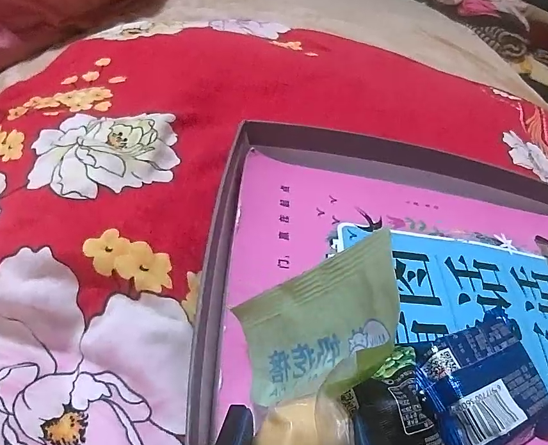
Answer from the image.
| z offset the spot at (527, 195) from the green snack packet at (324, 339) (centimeters) | 16.9 |
| direct distance the tray at (212, 287)–the spot at (171, 110) (centimeters) | 18.3 |
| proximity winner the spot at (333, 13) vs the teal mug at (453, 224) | can't see any teal mug |
